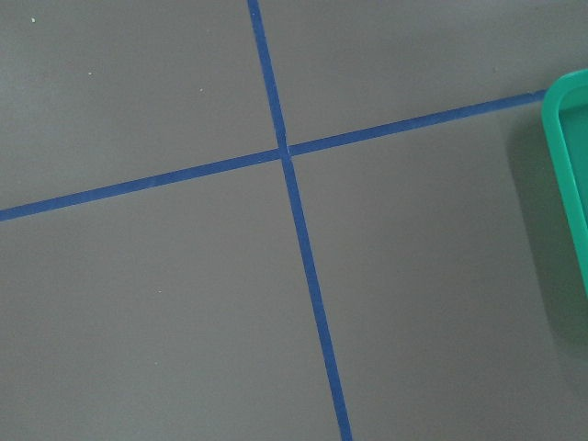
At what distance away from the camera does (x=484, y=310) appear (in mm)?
392

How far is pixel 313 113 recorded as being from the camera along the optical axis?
39.9cm

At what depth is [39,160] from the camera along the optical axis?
39.8cm

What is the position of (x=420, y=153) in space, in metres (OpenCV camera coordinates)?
(0.118, -0.064, 0.397)

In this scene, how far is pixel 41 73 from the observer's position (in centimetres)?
40.2

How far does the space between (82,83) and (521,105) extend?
1.355 feet

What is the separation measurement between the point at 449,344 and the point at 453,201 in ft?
0.430

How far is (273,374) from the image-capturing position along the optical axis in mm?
390

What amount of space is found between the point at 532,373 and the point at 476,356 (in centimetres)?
5.4

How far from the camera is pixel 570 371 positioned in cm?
39.0

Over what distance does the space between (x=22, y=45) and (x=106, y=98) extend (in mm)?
97

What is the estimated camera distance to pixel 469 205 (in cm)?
39.6

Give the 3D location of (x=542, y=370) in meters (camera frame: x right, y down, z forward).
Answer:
(0.228, 0.136, 0.390)

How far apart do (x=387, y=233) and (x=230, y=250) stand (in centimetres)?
14.6

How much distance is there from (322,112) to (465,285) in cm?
20.7

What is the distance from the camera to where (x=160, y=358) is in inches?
15.39

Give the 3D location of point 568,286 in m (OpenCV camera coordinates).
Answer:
(0.253, 0.059, 0.392)

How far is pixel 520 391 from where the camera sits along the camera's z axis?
389mm
